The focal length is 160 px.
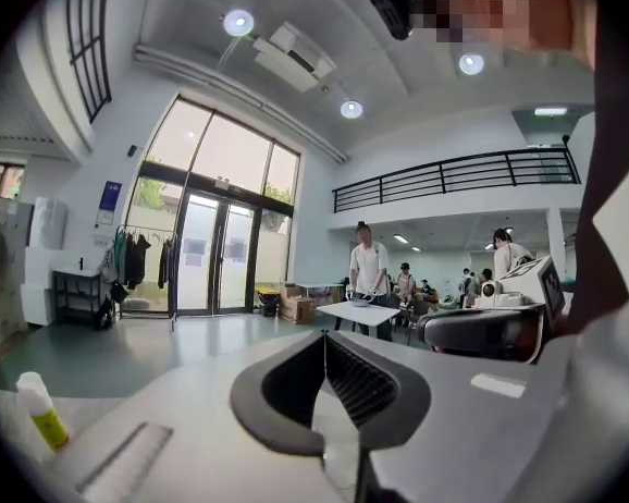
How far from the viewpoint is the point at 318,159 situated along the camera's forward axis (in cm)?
453.6

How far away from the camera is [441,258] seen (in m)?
6.140

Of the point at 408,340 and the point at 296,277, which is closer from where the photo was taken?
the point at 408,340

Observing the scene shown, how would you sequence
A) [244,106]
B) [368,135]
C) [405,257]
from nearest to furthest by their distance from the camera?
[244,106] → [368,135] → [405,257]

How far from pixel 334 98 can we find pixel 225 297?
5.589 m

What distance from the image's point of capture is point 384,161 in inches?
149.05

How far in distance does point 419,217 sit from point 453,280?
500.4 cm

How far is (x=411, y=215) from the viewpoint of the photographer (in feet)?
10.179

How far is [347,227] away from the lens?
4319mm

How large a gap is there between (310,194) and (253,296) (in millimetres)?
2962

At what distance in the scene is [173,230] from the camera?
7.787 ft

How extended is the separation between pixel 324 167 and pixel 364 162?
1.191 meters

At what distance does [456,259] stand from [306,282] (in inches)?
254.43

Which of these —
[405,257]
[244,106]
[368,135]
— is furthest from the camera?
[405,257]

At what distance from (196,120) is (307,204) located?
3.233m

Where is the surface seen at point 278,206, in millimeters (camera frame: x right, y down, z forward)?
(-897, -1105, 3908)

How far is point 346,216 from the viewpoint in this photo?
435.3cm

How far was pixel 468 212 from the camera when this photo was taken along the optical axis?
228.4 cm

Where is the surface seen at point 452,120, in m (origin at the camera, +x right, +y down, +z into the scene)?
(3.196, -3.105, 2.484)

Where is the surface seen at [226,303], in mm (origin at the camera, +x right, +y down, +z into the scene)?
(-1783, 1050, 3066)

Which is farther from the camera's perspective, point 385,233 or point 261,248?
point 385,233

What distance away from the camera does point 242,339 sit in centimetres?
215.2

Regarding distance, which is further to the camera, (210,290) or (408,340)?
(210,290)
